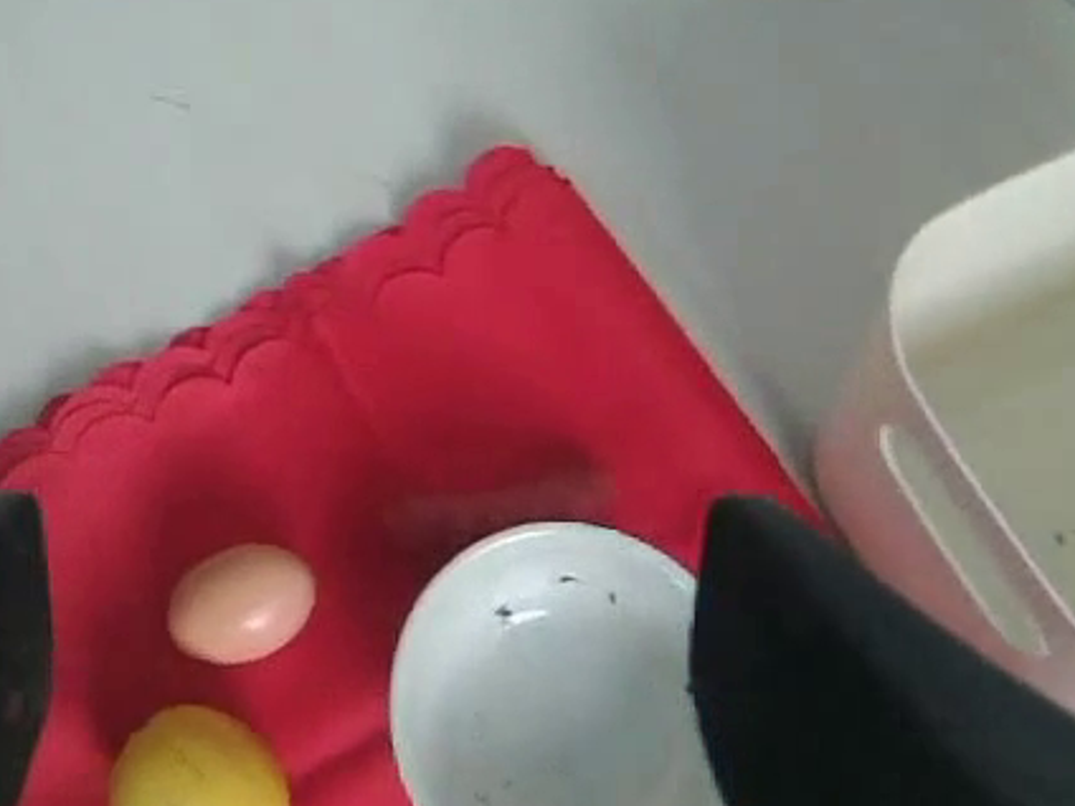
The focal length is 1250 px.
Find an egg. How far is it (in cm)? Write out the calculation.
Pixel: (242, 604)
Edges: (171, 605), (313, 605)
Apparent size = 313 - 171 = 142 px
Actual size ~ 5.5 cm
Depth = focal length * actual size / apparent size = 1250 * 5.5 / 142 = 48.4 cm
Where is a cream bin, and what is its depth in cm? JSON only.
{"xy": [1058, 414], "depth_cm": 53.5}
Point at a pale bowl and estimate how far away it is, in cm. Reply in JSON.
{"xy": [556, 705], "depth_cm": 48.0}
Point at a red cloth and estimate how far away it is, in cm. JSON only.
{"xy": [399, 338], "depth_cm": 56.0}
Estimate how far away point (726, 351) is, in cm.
55.5
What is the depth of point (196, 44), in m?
0.652
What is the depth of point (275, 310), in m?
0.573
